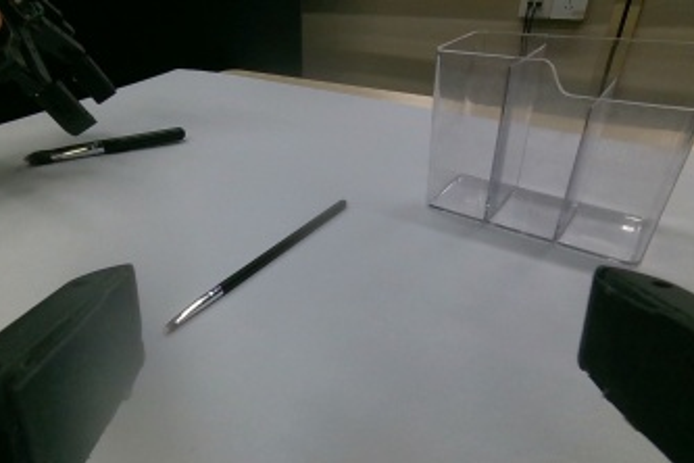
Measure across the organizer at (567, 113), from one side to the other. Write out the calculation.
True size ~ 11.9 cm
Edge pixels: (571, 245), (584, 37)
Apparent size = sqrt((584 - 571)**2 + (245 - 37)**2) = 208 px
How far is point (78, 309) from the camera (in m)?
0.067
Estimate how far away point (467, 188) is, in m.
0.281
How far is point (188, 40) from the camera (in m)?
1.041
